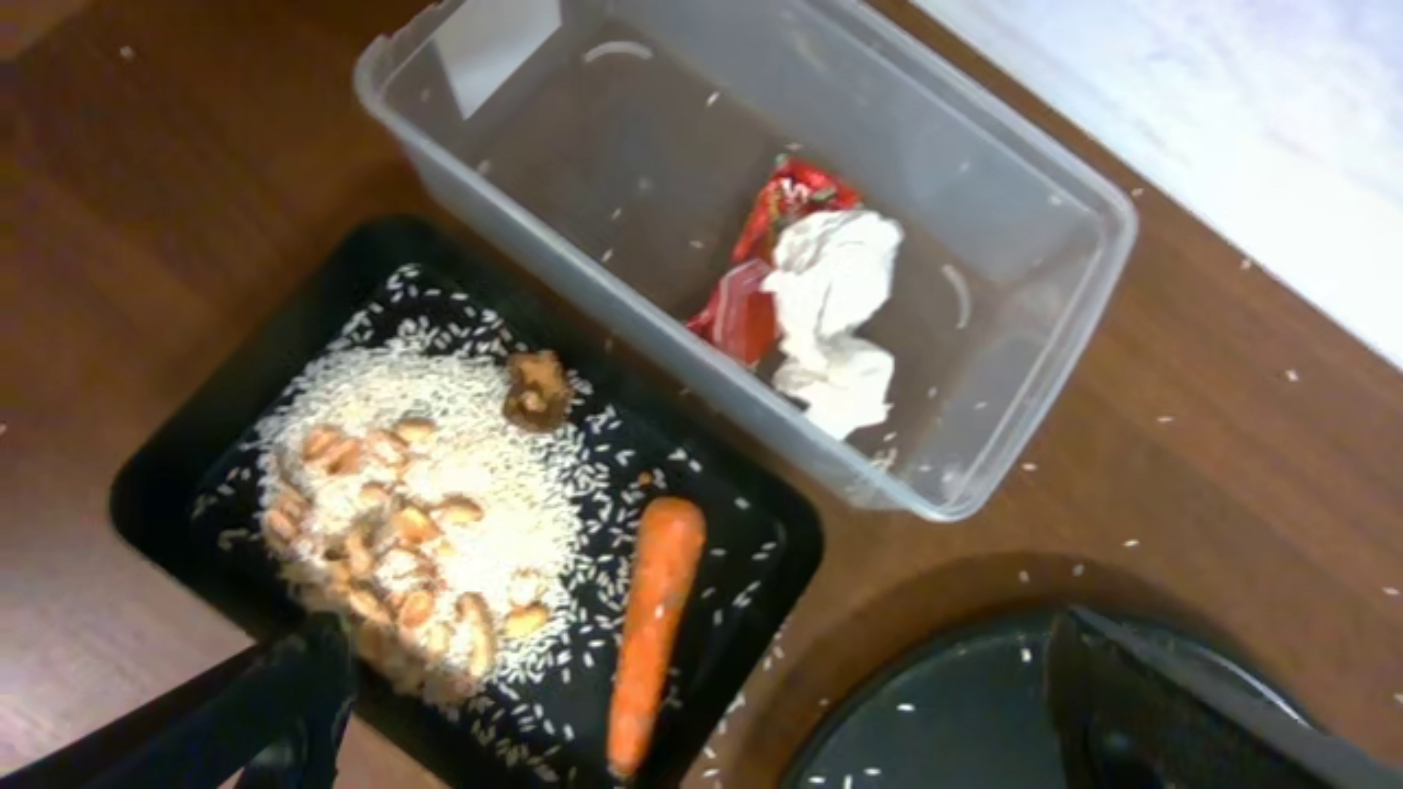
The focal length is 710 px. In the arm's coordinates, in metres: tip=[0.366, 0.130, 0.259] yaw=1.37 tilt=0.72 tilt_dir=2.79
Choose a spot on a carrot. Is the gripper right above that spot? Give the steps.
Carrot: at (654, 636)
Spot straight below the gripper: (630, 600)
Gap right in the picture ≈ 0.012 m
Gap up in the picture ≈ -0.016 m
Picture right, in the arm's axes = (cos(yaw), sin(yaw)) = (cos(1.37), sin(1.37)) = (0.199, 0.980)
Picture up, in the arm's axes = (-sin(yaw), cos(yaw)) = (-0.980, 0.199)
Move = gap right * picture right + gap up * picture up = 0.012 * (0.199, 0.980) + (-0.016) * (-0.980, 0.199) = (0.018, 0.009) m
Target = tip + move = (0.366, 0.130) + (0.018, 0.009) = (0.384, 0.139) m
Distance to move = sqrt(0.018^2 + 0.009^2) = 0.02012 m
Lined up (within 0.02 m)? 0.02012 >= 0.02, so no
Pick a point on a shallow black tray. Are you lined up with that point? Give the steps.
Shallow black tray: at (209, 439)
Spot straight below the gripper: (630, 600)
Gap right in the picture ≈ -0.200 m
Gap up in the picture ≈ 0.070 m
Picture right, in the arm's axes = (cos(yaw), sin(yaw)) = (cos(1.37), sin(1.37)) = (0.199, 0.980)
Picture up, in the arm's axes = (-sin(yaw), cos(yaw)) = (-0.980, 0.199)
Move = gap right * picture right + gap up * picture up = -0.200 * (0.199, 0.980) + 0.070 * (-0.980, 0.199) = (-0.108, -0.182) m
Target = tip + move = (0.366, 0.130) + (-0.108, -0.182) = (0.258, -0.052) m
Distance to move = sqrt((-0.108)^2 + (-0.182)^2) = 0.212 m
Lined up (within 0.02 m)? 0.212 >= 0.02, so no
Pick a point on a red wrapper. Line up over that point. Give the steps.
Red wrapper: at (766, 220)
Spot straight below the gripper: (630, 600)
Gap right in the picture ≈ 0.069 m
Gap up in the picture ≈ 0.205 m
Picture right, in the arm's axes = (cos(yaw), sin(yaw)) = (cos(1.37), sin(1.37)) = (0.199, 0.980)
Picture up, in the arm's axes = (-sin(yaw), cos(yaw)) = (-0.980, 0.199)
Move = gap right * picture right + gap up * picture up = 0.069 * (0.199, 0.980) + 0.205 * (-0.980, 0.199) = (-0.187, 0.108) m
Target = tip + move = (0.366, 0.130) + (-0.187, 0.108) = (0.179, 0.238) m
Distance to move = sqrt((-0.187)^2 + 0.108^2) = 0.216 m
Lined up before the move (within 0.02 m)? 0.216 >= 0.02, so no
